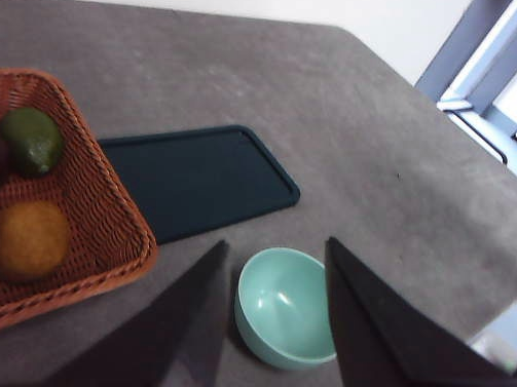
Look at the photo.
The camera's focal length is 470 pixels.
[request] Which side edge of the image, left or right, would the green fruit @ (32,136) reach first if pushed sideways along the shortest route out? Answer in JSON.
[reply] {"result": "left"}
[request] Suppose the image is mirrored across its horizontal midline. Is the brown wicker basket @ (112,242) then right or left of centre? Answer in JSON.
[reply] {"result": "left"}
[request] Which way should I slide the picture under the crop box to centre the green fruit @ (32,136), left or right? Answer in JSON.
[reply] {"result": "right"}
